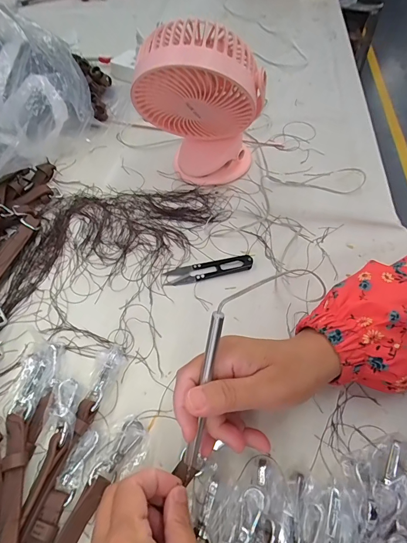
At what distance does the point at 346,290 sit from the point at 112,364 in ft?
0.730

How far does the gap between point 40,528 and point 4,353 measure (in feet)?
0.502

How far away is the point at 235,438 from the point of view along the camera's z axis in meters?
0.255

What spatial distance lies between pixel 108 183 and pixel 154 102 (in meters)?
0.126

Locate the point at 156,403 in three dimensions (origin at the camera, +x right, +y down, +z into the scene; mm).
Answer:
(-43, 120, 309)

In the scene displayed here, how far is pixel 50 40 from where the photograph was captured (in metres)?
0.475

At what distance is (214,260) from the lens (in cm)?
40.3

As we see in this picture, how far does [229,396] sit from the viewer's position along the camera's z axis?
0.764 feet

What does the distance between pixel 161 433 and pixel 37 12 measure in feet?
3.039

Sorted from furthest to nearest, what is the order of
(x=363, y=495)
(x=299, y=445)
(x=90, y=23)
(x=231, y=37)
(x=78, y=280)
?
(x=90, y=23)
(x=78, y=280)
(x=231, y=37)
(x=299, y=445)
(x=363, y=495)

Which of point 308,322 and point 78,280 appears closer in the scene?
point 308,322

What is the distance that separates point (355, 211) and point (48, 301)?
38.8cm

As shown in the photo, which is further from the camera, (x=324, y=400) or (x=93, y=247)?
(x=93, y=247)

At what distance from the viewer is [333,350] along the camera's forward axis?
10.83 inches

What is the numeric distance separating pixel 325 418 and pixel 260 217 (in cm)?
24.1

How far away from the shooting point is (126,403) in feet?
1.014

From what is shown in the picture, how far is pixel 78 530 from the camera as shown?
247 millimetres

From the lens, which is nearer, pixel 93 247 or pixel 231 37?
pixel 231 37

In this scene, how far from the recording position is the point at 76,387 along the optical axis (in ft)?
0.981

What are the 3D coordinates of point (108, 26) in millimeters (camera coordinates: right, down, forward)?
(-198, -508, 706)

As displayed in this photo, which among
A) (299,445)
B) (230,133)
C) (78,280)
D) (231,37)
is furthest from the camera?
(230,133)

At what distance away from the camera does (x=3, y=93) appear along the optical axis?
16.76 inches

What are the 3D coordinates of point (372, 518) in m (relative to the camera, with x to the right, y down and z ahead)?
(0.117, 0.171, 0.235)
